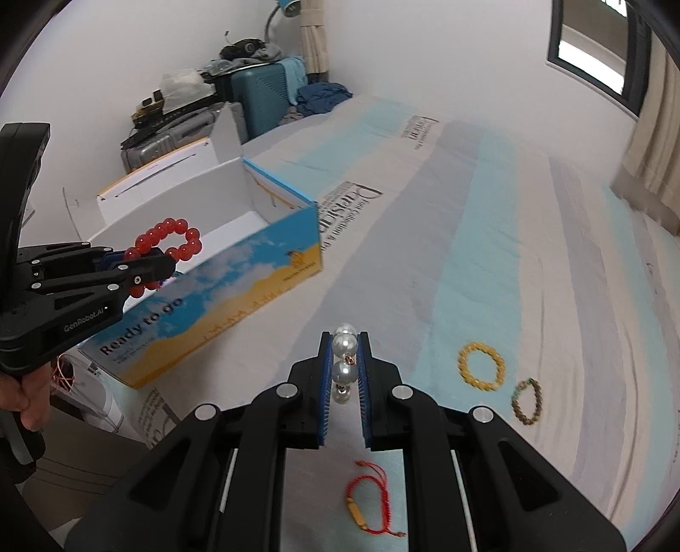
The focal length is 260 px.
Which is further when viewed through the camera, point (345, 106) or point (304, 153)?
point (345, 106)

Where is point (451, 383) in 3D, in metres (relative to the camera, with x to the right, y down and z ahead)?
(0.127, 0.130, 0.282)

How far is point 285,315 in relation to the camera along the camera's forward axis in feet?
1.116

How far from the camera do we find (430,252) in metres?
0.433

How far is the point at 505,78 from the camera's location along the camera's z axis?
66.4 centimetres

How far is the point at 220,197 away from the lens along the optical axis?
0.428 metres

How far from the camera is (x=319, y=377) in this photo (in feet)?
0.276

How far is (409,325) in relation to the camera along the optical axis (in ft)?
1.104

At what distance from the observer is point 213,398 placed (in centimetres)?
25.7

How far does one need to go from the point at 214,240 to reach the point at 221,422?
44.1cm

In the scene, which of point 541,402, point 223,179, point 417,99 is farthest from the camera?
point 417,99

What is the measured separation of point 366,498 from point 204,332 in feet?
0.895

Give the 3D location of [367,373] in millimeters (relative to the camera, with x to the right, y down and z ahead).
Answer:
(7, 34, 86)

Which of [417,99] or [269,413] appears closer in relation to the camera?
[269,413]

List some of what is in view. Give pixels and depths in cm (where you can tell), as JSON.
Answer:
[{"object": "yellow bracelet", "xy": [481, 366]}, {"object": "brown bracelet", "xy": [527, 401]}, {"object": "red cord bracelet", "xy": [366, 503]}, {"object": "bed", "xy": [489, 238], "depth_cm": 47.0}]

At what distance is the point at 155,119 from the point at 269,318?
0.813m

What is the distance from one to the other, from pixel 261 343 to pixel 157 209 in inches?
11.59

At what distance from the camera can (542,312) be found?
13.81 inches
